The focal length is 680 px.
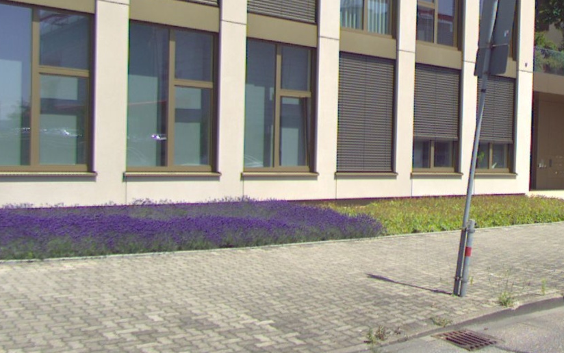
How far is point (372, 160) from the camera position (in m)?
17.9

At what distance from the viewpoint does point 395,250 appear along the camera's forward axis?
10.8m

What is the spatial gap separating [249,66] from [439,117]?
20.4 feet

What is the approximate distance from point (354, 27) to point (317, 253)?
8.69 metres

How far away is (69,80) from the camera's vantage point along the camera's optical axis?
1392 cm

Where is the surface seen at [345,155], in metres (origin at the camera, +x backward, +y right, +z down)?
(-17.36, 1.65, -0.52)

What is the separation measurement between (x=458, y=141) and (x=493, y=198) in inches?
98.0

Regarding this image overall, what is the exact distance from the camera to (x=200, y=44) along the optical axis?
609 inches

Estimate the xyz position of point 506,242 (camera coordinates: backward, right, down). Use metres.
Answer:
(-11.84, 4.04, 1.16)

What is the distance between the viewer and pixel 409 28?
60.0ft

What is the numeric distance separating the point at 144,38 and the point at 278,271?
7564 mm

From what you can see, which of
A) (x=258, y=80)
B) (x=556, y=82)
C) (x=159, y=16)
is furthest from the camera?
(x=556, y=82)

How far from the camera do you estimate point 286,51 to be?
54.9ft

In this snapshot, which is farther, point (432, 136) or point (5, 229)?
point (432, 136)

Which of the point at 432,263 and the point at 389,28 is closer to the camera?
the point at 432,263

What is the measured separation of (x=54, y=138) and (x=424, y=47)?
33.3ft

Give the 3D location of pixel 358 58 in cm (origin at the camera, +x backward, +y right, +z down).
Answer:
(-1746, 200, -293)

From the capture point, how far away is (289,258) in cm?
984

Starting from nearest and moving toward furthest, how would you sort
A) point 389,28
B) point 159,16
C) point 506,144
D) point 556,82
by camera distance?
point 159,16
point 389,28
point 506,144
point 556,82

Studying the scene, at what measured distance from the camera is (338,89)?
17.0 meters

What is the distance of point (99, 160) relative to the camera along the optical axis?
13.7m

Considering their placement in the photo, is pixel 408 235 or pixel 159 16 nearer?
pixel 408 235

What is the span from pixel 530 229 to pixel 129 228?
329 inches
